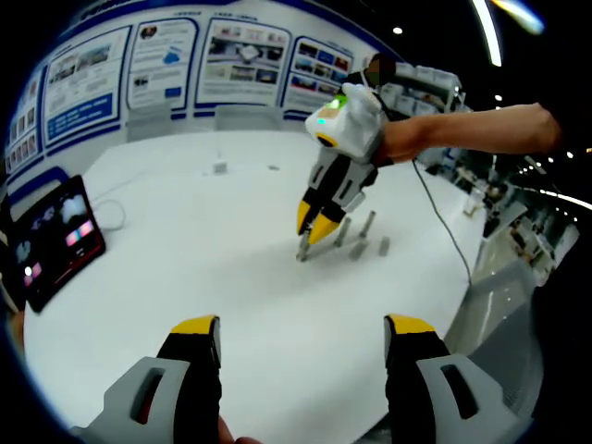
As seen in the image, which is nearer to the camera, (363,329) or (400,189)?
(363,329)

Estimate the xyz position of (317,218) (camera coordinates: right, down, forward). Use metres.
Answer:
(0.024, -0.010, 0.249)

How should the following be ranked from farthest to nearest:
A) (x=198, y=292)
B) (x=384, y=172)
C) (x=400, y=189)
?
(x=384, y=172)
(x=400, y=189)
(x=198, y=292)

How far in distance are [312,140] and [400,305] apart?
40.25 inches

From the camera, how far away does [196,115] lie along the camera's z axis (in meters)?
1.59

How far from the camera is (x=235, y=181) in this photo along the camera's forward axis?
1.510ft

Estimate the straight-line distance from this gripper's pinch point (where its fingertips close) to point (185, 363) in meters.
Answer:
0.08

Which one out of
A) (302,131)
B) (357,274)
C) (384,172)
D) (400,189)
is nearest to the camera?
(357,274)

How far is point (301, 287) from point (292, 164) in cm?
48.1

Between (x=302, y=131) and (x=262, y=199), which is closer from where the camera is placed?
(x=262, y=199)

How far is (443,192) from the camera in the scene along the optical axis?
3.012 ft

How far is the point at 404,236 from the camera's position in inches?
16.57

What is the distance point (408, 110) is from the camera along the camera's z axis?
1.99 metres

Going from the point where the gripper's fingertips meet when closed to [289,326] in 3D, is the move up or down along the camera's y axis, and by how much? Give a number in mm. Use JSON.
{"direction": "down", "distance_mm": 58}

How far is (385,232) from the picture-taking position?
0.41 metres

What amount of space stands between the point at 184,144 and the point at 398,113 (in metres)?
2.62

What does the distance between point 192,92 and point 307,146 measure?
1546 mm

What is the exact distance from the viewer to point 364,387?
15.5cm

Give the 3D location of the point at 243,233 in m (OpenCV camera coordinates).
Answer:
(-0.093, 0.011, 0.321)

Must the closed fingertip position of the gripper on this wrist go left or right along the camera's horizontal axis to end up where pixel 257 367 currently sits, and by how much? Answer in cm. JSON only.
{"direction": "left", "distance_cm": 4.6}

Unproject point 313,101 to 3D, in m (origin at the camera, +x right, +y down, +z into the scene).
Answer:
(0.184, -1.639, 2.190)

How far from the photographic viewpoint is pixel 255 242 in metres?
0.31

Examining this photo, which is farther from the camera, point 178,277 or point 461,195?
point 461,195

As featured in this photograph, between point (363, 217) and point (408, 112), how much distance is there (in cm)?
253.3

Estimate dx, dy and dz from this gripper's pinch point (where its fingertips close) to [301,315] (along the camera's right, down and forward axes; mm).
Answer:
(-1, 51, 108)

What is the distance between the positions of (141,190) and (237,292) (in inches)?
14.51

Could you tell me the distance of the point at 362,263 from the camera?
1.052 feet
